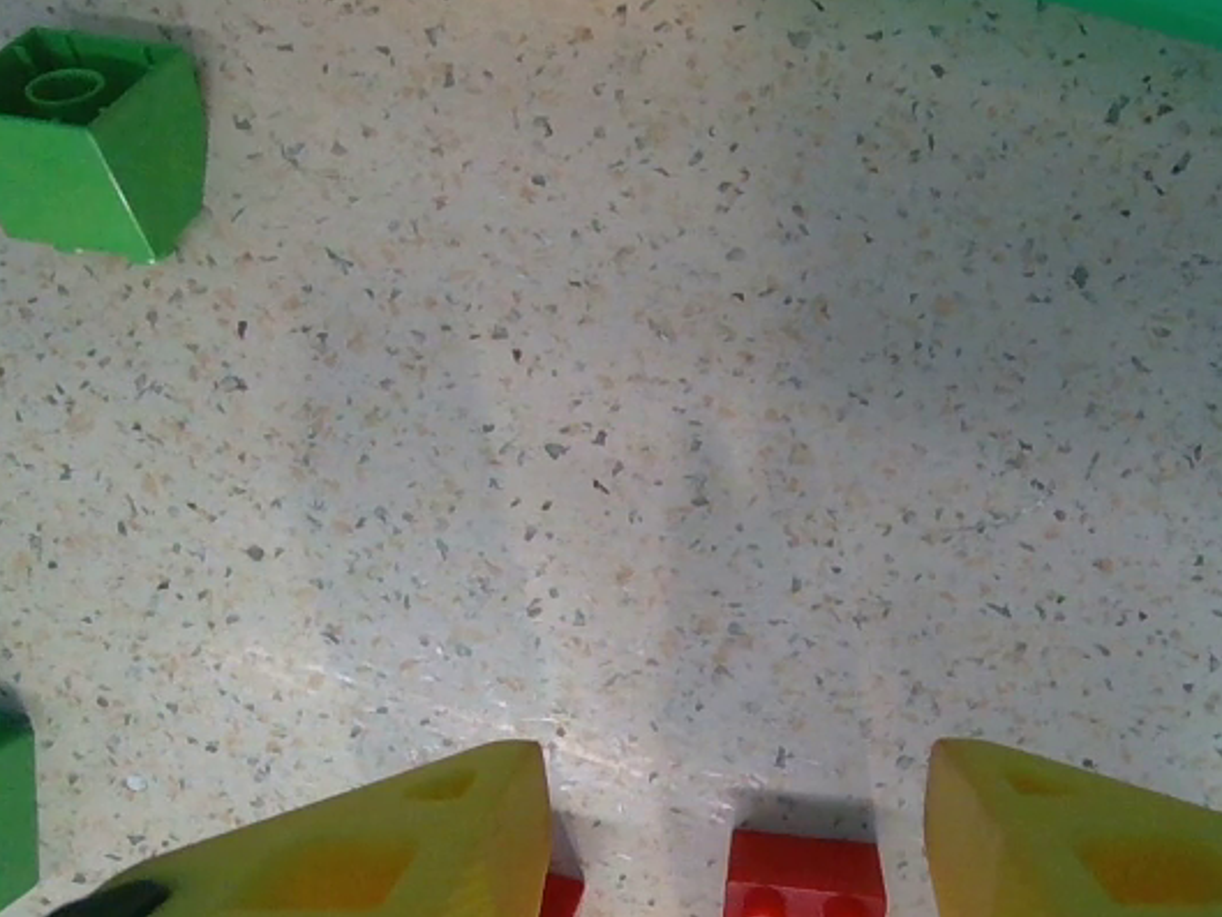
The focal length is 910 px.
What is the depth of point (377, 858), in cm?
7.0
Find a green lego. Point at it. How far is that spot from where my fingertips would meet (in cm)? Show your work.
Where the fingertips would meet: pixel (735, 786), depth ≈ 9.3 cm
Green lego: pixel (88, 118), depth ≈ 16.6 cm
Forward = object depth - fingertip depth = 16.6 - 9.3 = 7.3 cm
Right of the fingertips ≈ -11.9 cm
Down from the fingertips ≈ -9.6 cm
Distance = sqrt(forward^2 + right^2 + down^2) = sqrt(7.3^2 + (-11.9)^2 + (-9.6)^2) = 16.9 cm
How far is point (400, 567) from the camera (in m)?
0.193
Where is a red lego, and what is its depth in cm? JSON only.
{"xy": [802, 901], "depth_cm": 17.6}
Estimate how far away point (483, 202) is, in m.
0.183
